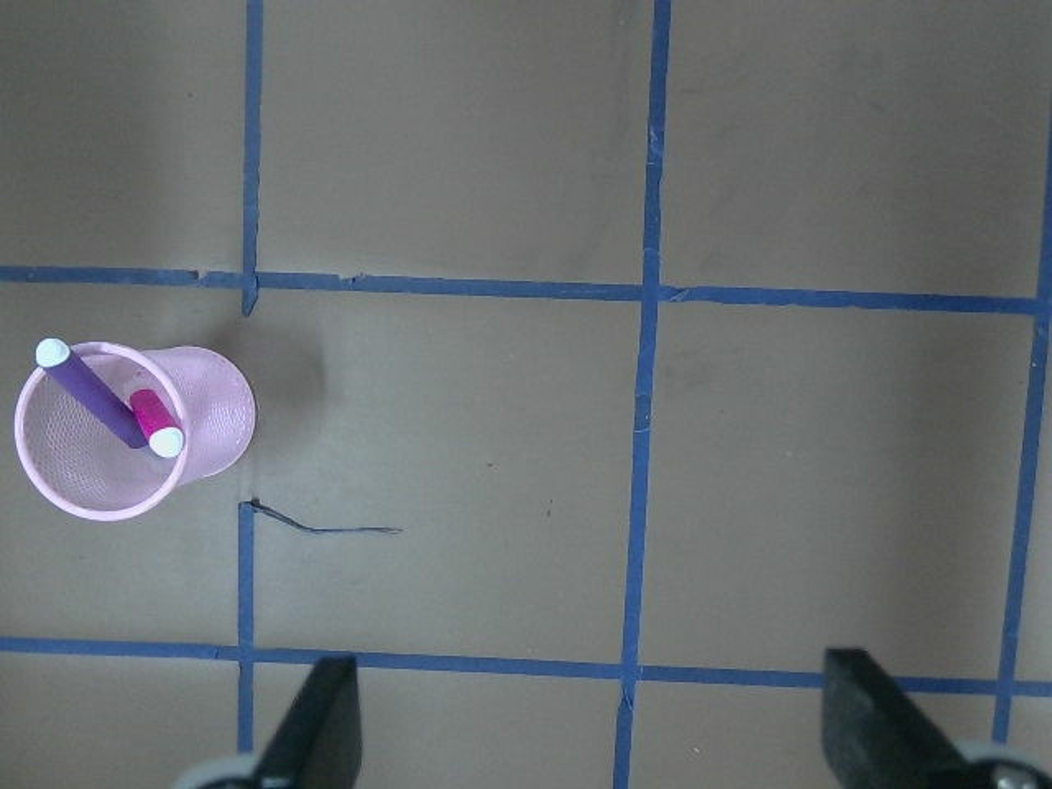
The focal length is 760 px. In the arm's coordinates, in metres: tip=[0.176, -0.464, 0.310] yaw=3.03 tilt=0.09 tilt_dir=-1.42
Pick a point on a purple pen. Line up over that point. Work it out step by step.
Purple pen: at (56, 357)
Spot straight below the gripper: (563, 475)
Error right in the image ≈ -0.228 m
Error up in the image ≈ 0.075 m
Image right, in the arm's axes = (cos(yaw), sin(yaw)) = (cos(3.03), sin(3.03)) = (-0.994, 0.111)
Image up, in the arm's axes = (-sin(yaw), cos(yaw)) = (-0.111, -0.994)
Move = error right × image right + error up × image up = -0.228 × (-0.994, 0.111) + 0.075 × (-0.111, -0.994) = (0.218, -0.100) m
Goal = tip + move = (0.176, -0.464) + (0.218, -0.100) = (0.394, -0.564) m
Distance to move = √(0.218² + (-0.100)²) = 0.240 m
Lined up before the move (within 0.02 m)? 0.240 ≥ 0.02, so no
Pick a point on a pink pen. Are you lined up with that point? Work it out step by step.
Pink pen: at (158, 426)
Spot straight below the gripper: (563, 475)
Error right in the image ≈ -0.208 m
Error up in the image ≈ 0.041 m
Image right, in the arm's axes = (cos(yaw), sin(yaw)) = (cos(3.03), sin(3.03)) = (-0.994, 0.111)
Image up, in the arm's axes = (-sin(yaw), cos(yaw)) = (-0.111, -0.994)
Move = error right × image right + error up × image up = -0.208 × (-0.994, 0.111) + 0.041 × (-0.111, -0.994) = (0.202, -0.064) m
Goal = tip + move = (0.176, -0.464) + (0.202, -0.064) = (0.378, -0.528) m
Distance to move = √(0.202² + (-0.064)²) = 0.212 m
Lined up (within 0.02 m)? 0.212 ≥ 0.02, so no
